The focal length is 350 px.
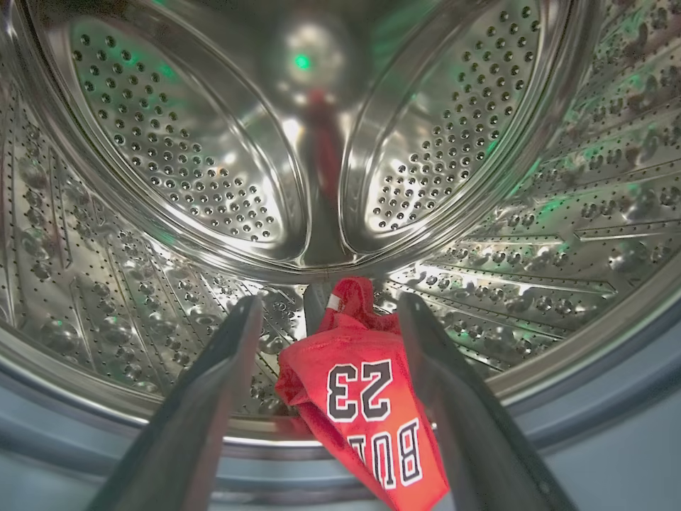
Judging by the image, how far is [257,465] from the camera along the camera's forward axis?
0.564 feet

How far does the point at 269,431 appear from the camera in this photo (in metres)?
0.189

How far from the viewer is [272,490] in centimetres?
17.0

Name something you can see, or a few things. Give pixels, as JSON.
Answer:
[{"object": "numbered jersey", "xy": [364, 405]}]

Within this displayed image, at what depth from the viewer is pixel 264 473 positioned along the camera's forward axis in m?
0.172
